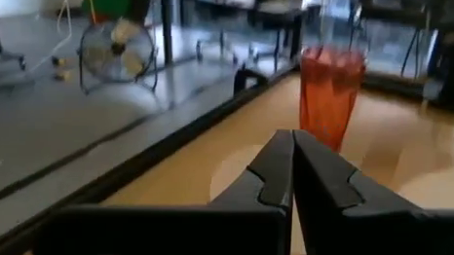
Along where the gripper points, the separation between its tips and the orange cup is 30.3 cm.
The arm's lateral step to align the jaws with the orange cup is 9.1 cm to the right.
